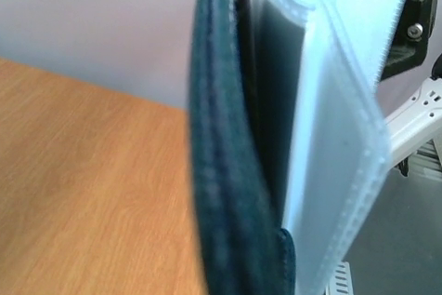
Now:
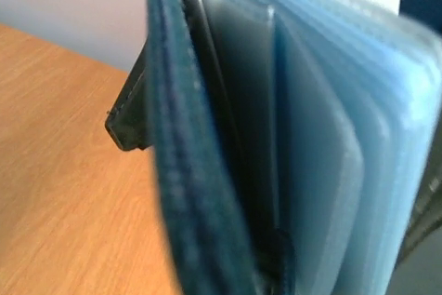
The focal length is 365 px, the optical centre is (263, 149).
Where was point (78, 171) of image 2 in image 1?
[64, 190]
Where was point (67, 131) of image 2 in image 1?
[50, 152]
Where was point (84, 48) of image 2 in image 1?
[61, 68]
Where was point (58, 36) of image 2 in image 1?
[33, 58]
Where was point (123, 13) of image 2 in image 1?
[96, 30]
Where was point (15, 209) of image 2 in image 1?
[5, 233]
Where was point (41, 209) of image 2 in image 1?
[30, 231]
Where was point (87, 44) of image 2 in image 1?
[64, 63]
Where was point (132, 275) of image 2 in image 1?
[125, 286]
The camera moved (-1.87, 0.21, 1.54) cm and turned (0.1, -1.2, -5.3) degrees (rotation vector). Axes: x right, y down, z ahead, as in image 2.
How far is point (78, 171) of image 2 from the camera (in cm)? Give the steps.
Match in image 1: (64, 190)
Lens distortion: small
With the camera's turn undone = (64, 190) rotated by (-0.1, 1.2, 5.3) degrees = (71, 172)
Parallax in x = 71 − 78 = -7 px, too small to triangulate
Depth by eye ≈ 52.7 cm
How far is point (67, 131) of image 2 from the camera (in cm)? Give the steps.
Match in image 1: (50, 152)
Lens distortion: small
With the camera's turn undone = (50, 152) rotated by (-0.1, 1.2, 5.3) degrees = (61, 133)
Parallax in x = 61 − 67 = -6 px, too small to triangulate
Depth by eye ≈ 57.1 cm
